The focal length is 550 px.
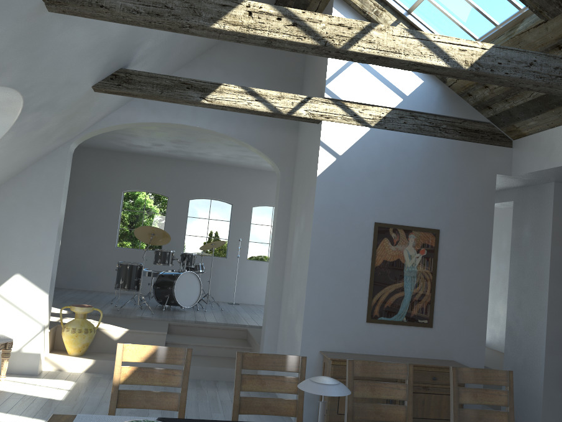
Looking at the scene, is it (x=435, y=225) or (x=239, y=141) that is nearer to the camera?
(x=435, y=225)

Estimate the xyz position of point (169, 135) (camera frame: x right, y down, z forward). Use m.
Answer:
(-1.89, -1.28, 9.31)

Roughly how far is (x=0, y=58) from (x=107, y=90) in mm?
1706

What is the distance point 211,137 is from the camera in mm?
9158

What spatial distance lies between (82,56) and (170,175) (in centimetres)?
723

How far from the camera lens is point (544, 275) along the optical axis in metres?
6.25

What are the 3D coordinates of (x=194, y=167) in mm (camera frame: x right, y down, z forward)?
(-1879, -937, 11926)

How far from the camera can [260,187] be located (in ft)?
39.9

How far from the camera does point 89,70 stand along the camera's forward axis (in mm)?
5005

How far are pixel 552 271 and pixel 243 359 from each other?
420 cm

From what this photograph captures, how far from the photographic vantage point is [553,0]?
4.15 m

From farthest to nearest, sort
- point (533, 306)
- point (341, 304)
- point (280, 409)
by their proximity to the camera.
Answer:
point (533, 306), point (341, 304), point (280, 409)

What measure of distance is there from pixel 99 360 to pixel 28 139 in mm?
2793

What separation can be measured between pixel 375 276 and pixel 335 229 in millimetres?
647

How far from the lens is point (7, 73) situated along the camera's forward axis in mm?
4060

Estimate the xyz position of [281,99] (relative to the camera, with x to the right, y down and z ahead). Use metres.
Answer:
(0.00, -1.17, 5.75)

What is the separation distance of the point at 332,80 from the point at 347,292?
2240mm

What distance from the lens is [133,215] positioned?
1174 cm

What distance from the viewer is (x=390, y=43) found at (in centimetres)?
387

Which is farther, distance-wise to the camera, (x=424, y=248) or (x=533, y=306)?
(x=533, y=306)

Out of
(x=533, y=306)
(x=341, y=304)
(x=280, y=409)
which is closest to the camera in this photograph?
(x=280, y=409)

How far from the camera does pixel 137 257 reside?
11.6 metres

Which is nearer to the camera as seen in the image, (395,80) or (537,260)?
(395,80)
